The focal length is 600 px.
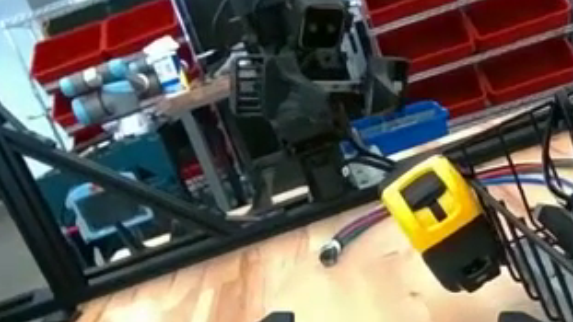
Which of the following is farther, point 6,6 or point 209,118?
point 6,6

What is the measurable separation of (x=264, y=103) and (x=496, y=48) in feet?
10.989

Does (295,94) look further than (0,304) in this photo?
No

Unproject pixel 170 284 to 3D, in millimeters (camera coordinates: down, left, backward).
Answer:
(151, 140, -729)

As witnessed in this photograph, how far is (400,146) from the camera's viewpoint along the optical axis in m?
2.789

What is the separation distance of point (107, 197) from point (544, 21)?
268.7 centimetres

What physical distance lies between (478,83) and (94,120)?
2.226m

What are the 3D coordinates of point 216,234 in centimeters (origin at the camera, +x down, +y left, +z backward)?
(9.7, 8.9, -77.6)

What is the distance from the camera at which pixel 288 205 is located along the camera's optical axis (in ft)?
2.623

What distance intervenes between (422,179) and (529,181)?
312mm

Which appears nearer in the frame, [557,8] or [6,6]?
[557,8]

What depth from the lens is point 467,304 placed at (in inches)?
17.33

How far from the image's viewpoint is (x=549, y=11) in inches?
140.98

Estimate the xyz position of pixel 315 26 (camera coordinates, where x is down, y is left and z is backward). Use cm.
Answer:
(-12.8, -3.0, -59.3)

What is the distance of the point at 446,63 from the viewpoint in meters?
3.656

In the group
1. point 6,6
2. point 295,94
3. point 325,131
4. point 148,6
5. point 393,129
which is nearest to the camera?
point 295,94

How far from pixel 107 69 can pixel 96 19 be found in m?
2.429

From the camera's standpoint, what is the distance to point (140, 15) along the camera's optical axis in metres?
4.636

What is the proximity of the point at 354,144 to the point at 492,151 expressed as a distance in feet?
0.575

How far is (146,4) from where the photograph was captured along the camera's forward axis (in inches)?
185.65

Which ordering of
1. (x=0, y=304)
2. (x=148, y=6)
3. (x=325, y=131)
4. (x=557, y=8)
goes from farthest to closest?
(x=148, y=6)
(x=557, y=8)
(x=0, y=304)
(x=325, y=131)

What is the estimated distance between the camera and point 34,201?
0.755 m

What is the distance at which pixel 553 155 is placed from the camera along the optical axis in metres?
0.654
